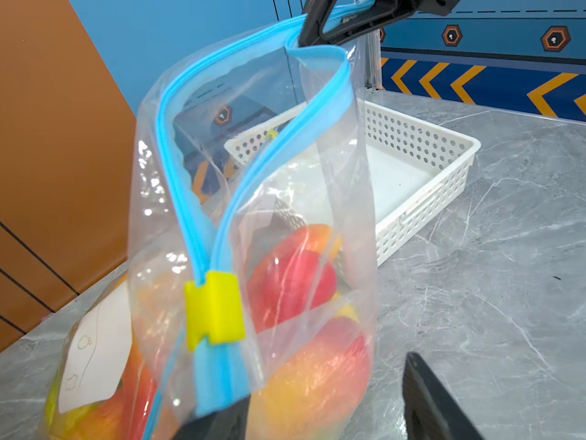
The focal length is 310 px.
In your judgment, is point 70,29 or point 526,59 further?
point 526,59

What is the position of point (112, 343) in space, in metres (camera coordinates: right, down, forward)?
(-0.139, 0.089, 0.266)

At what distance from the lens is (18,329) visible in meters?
0.50

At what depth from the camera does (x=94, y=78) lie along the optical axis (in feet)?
1.45

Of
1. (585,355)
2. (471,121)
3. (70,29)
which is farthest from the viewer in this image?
(471,121)

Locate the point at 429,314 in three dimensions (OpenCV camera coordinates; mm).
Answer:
(155, 99, 336)

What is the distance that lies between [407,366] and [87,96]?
51.2 cm

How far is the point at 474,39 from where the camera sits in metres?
0.59

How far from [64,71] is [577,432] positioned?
65.1cm

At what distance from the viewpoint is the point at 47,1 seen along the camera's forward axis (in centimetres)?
38.4

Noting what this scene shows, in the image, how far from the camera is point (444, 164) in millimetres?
451

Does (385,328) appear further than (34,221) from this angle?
No

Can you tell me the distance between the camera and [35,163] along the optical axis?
436 millimetres

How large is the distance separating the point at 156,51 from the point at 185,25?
0.204 feet

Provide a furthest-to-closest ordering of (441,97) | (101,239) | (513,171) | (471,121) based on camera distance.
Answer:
(441,97), (471,121), (101,239), (513,171)

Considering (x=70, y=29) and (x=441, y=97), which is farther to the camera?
(x=441, y=97)

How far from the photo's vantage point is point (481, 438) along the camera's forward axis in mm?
62

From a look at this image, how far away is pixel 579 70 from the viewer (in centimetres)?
49.4

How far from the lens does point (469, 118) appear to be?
57.0cm

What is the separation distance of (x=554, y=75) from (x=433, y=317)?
544 mm

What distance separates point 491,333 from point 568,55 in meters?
0.54

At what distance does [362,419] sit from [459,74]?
693 millimetres

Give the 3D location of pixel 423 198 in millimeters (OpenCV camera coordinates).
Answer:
(161, -25, 360)
